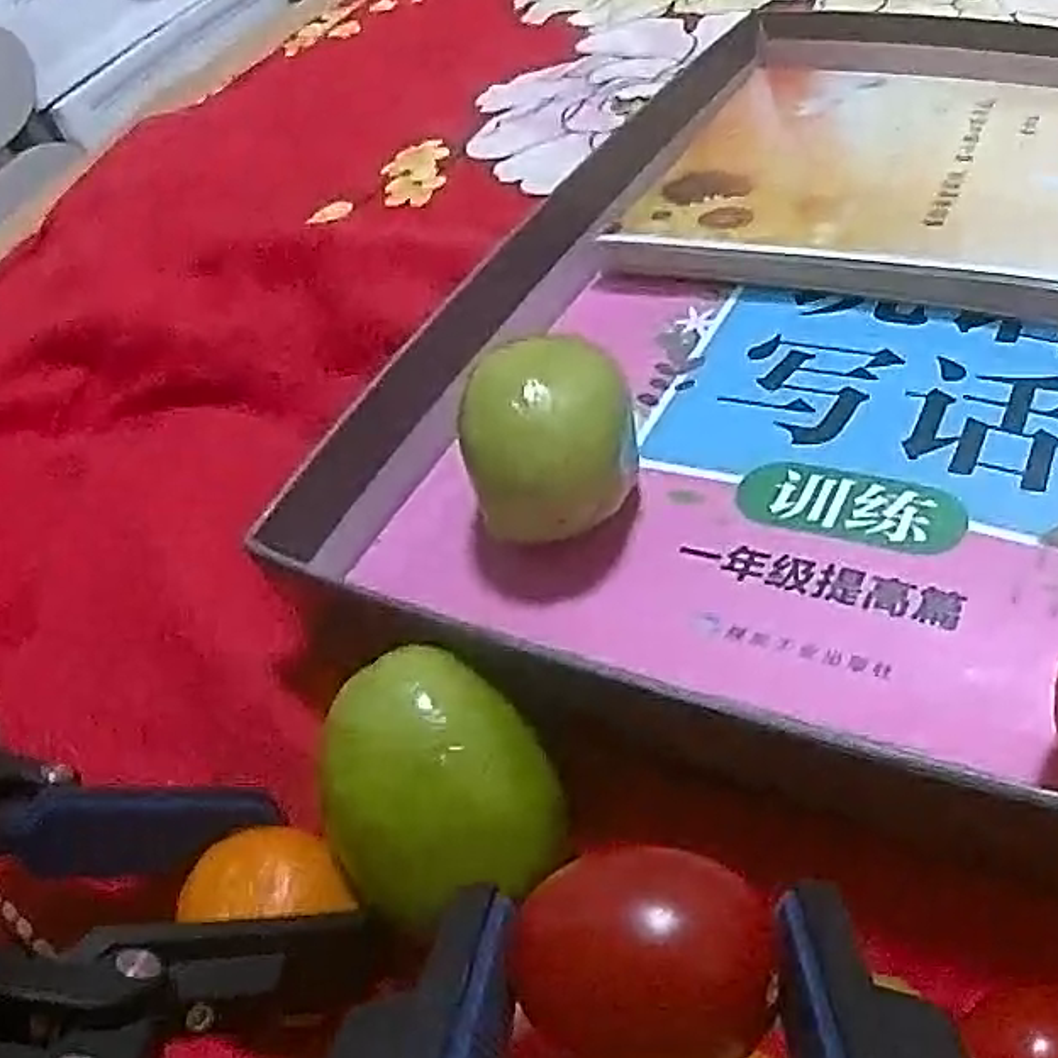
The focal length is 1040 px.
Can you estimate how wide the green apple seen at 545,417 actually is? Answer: 3.7 cm.
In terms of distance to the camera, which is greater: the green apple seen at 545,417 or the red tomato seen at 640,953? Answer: The green apple.
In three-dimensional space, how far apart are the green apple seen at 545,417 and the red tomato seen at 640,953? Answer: 13.0 cm.
